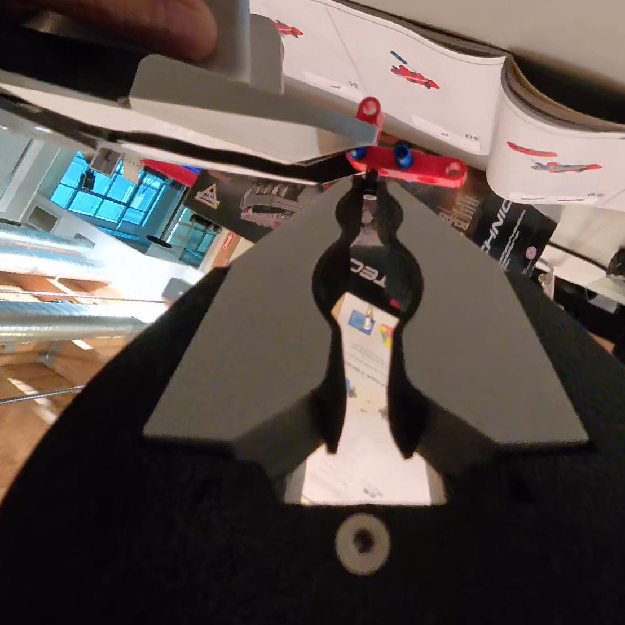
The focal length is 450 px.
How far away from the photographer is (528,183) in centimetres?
24.5

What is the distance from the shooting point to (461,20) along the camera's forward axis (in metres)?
0.170

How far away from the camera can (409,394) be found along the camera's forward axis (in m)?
0.073

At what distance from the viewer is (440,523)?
0.182 ft

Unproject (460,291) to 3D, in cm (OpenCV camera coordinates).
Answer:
(3.0, -0.5, 8.9)

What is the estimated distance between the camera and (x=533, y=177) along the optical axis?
233mm

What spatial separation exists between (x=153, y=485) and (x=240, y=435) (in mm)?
12

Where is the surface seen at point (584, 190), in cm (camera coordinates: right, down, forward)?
(16.2, -7.3, 24.4)

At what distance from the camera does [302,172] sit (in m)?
0.155

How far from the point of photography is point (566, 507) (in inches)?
2.31

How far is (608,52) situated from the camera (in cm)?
14.3

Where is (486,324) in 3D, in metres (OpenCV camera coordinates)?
(0.032, 0.001, 0.082)

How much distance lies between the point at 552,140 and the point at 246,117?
143 millimetres

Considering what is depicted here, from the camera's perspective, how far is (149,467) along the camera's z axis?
0.069 m
